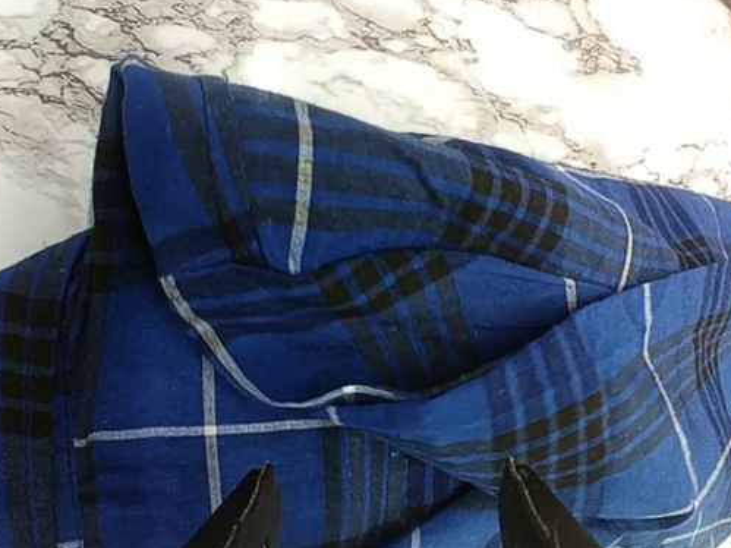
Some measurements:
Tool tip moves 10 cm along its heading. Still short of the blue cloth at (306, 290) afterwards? Nope
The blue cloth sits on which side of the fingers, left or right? Left!
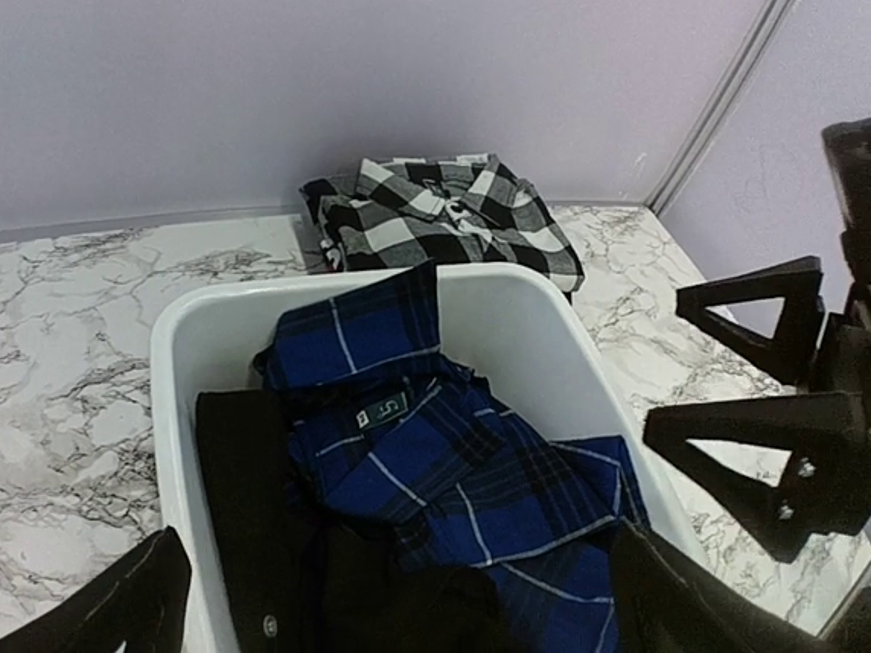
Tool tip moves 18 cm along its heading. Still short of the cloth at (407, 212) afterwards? Yep
